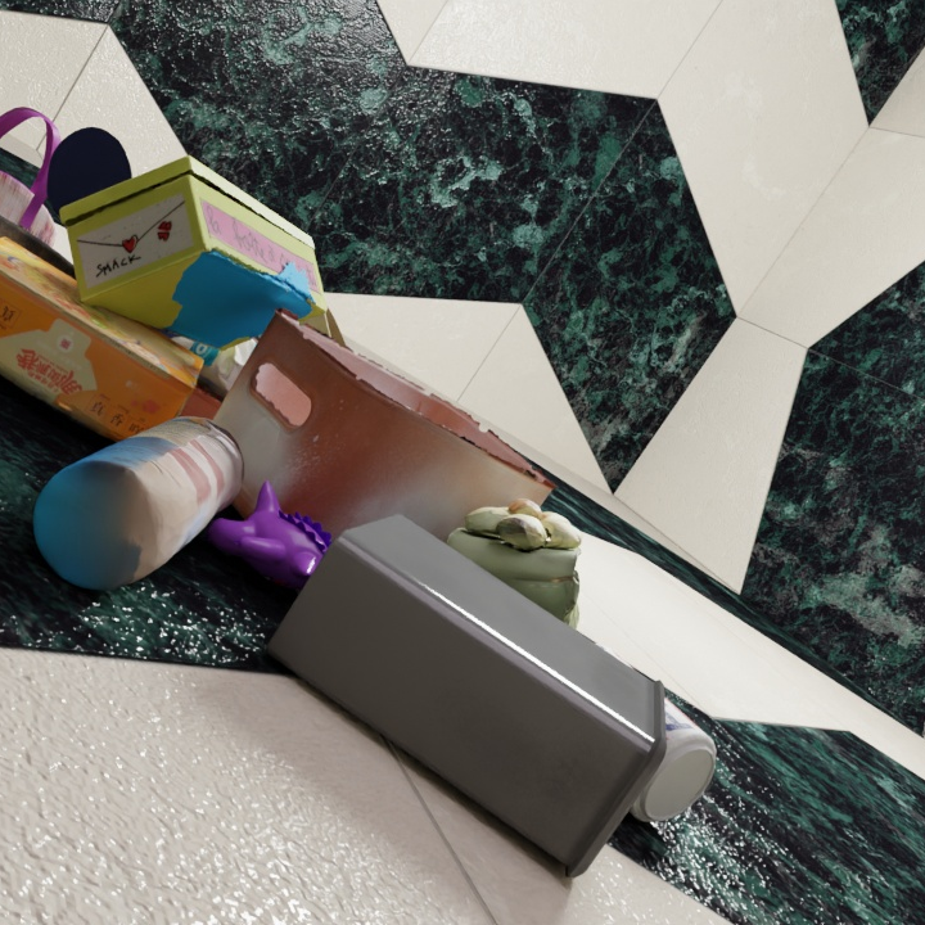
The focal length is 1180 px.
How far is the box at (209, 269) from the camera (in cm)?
96.6
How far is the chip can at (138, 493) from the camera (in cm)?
73.1
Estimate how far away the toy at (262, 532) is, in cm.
83.4
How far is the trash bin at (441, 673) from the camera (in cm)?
75.2
